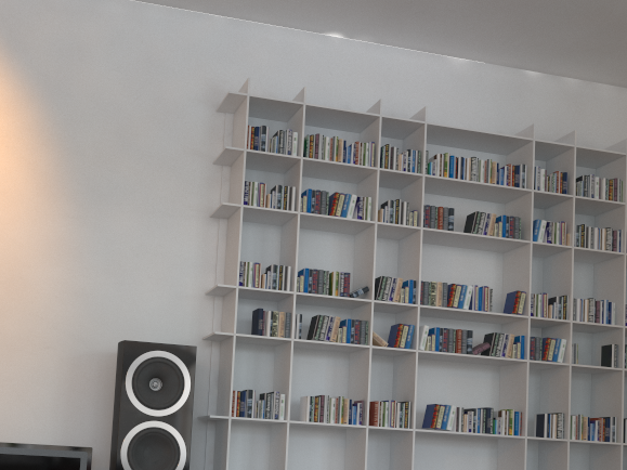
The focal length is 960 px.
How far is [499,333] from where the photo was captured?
4359 mm

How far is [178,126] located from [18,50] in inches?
27.5

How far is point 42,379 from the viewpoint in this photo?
3663mm

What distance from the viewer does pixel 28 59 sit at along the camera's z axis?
3.92 m

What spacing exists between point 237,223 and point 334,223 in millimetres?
428

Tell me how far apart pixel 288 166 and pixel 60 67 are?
1.01 m

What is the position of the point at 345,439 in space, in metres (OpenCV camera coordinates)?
(0.14, 0.86, 4.01)

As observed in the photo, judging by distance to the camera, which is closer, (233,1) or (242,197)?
(242,197)

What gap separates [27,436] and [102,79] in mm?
1488

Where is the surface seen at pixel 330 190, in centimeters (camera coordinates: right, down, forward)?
(7, -19, 423)

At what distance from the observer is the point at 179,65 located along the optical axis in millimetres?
4125

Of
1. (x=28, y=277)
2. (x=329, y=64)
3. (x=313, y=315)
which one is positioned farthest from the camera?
(x=329, y=64)

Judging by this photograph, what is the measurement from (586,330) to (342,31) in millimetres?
1728

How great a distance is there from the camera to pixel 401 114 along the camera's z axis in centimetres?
442

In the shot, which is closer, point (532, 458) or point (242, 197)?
point (242, 197)

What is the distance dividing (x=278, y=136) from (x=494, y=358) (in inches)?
51.0

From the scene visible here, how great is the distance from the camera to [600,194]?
4.43 metres

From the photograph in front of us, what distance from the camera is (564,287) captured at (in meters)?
4.31

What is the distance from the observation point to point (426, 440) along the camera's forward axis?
4.13 m

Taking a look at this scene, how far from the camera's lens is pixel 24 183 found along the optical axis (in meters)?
3.80

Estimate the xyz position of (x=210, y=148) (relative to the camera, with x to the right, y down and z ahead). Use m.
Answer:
(-0.43, -0.36, 4.09)

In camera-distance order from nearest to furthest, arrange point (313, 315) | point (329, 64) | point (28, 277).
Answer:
1. point (28, 277)
2. point (313, 315)
3. point (329, 64)
